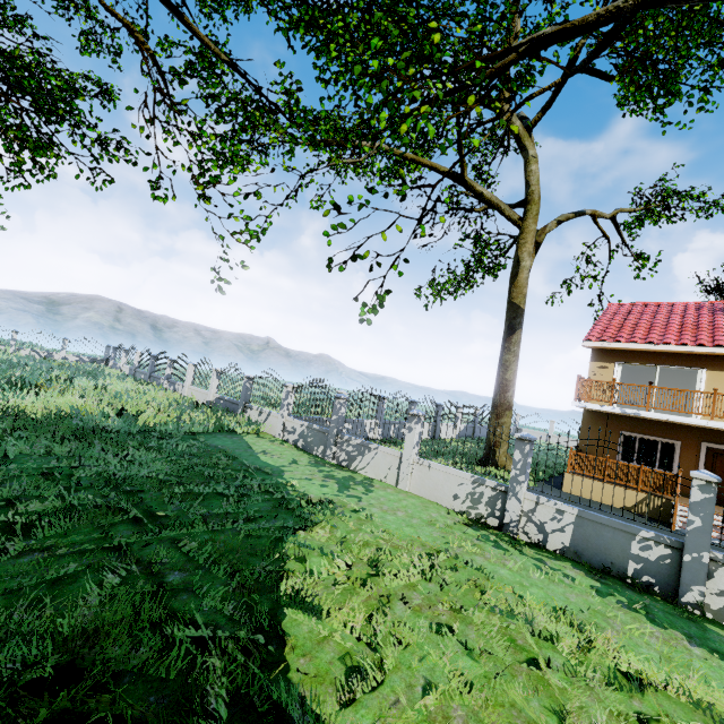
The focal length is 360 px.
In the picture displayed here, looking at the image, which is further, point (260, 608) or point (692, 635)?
point (692, 635)

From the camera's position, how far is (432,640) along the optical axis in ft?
14.2

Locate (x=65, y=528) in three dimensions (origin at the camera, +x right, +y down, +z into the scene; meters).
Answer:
(-4.39, 2.47, 5.36)

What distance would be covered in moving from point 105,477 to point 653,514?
1737 cm

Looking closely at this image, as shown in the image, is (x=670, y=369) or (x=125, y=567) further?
(x=670, y=369)

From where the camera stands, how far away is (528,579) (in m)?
6.30

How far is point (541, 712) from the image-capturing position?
11.7 ft

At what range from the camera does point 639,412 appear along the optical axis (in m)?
13.2

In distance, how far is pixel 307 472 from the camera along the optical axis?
35.0 feet

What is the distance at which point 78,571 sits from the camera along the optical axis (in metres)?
4.49

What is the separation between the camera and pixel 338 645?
13.1 feet

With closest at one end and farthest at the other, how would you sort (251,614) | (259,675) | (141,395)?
(259,675)
(251,614)
(141,395)

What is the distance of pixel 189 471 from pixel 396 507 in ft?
16.6

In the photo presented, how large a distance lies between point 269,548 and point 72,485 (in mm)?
4113

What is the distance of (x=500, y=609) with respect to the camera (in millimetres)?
5059

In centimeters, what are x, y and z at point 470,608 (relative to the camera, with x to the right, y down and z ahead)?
(153, 349, 513)

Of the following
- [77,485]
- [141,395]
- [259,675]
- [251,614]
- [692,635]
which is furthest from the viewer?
[141,395]

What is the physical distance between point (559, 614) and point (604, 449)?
13.6 metres

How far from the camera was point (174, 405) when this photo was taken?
16.2 m

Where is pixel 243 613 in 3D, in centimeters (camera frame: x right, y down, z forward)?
(-136, 289, 416)

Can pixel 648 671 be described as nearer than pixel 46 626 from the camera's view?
No

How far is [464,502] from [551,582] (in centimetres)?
334

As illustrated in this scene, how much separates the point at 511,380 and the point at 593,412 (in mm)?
3804
